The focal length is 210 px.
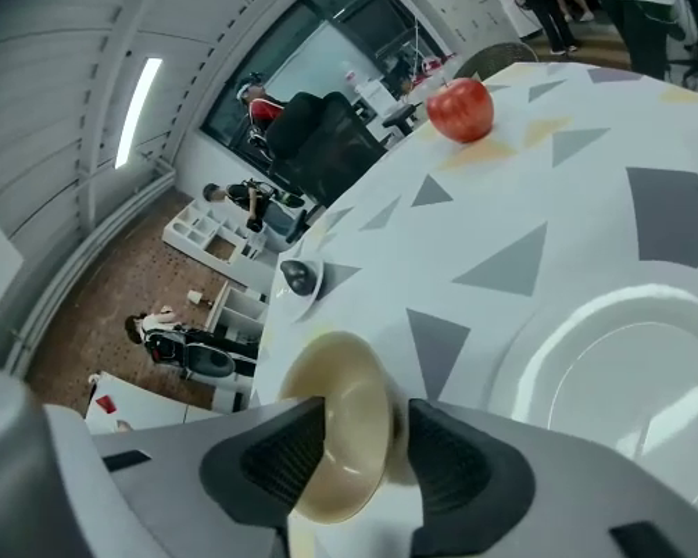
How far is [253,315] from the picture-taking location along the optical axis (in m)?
2.876

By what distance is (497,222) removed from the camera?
0.140 meters

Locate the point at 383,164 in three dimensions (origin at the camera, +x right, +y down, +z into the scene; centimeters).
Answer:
(6.3, -22.1, 37.8)

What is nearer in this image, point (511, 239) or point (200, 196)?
point (511, 239)

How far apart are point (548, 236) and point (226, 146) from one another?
4445 millimetres

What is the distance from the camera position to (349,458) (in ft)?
0.400

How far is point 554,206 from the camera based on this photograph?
10.7 cm

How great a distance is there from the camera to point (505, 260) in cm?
12.2

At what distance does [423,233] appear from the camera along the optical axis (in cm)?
19.9

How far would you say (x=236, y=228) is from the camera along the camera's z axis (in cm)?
367.2

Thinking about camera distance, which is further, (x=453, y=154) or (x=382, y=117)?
(x=382, y=117)

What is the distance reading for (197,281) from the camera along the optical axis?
9.351 feet

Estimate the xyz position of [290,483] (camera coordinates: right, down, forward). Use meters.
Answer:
(-0.028, 0.089, 0.068)

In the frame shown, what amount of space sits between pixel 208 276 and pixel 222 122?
2598mm

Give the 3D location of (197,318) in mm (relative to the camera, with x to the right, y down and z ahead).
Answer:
(-2112, 512, 2583)

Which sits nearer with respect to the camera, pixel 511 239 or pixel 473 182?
pixel 511 239

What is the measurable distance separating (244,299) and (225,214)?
1.861 metres

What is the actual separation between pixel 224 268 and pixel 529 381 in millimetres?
3682

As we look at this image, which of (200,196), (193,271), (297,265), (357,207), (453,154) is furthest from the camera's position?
(200,196)

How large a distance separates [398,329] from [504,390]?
0.090 meters

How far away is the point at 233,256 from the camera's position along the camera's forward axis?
126.00 inches

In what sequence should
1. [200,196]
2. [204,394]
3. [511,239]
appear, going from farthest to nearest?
[200,196] > [204,394] > [511,239]

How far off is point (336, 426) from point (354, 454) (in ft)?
0.082
